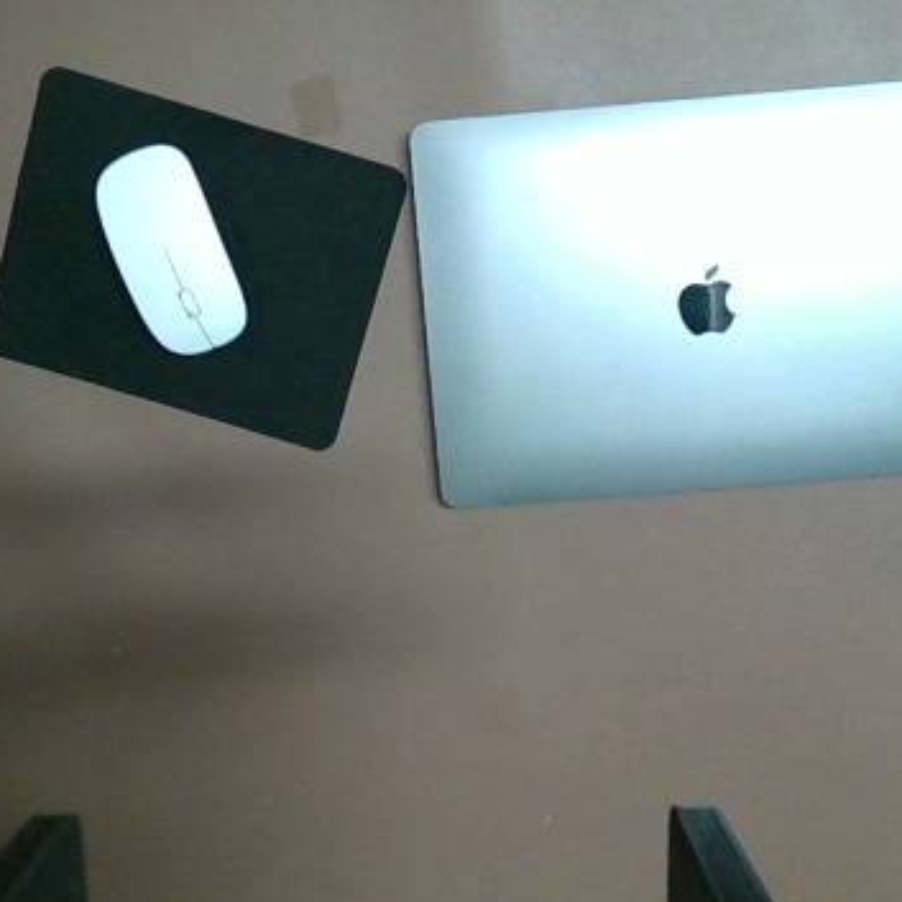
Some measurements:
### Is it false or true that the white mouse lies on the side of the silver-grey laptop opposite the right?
true

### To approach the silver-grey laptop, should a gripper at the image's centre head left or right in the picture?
right

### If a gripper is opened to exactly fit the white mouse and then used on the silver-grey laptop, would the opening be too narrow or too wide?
too narrow

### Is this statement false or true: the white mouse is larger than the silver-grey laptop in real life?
false

